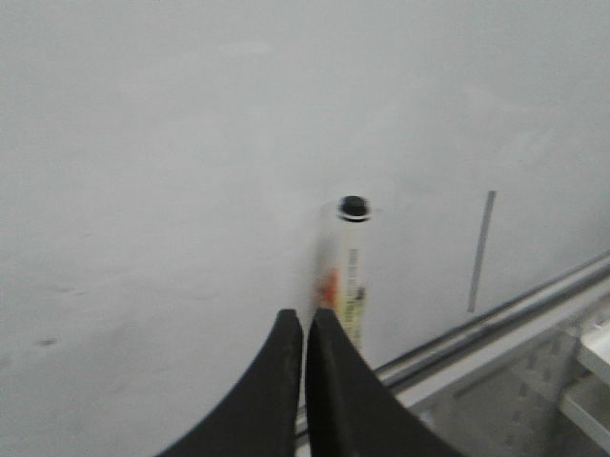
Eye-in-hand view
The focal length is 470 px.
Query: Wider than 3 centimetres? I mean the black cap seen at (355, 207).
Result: no
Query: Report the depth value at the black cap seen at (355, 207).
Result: 8.9 inches
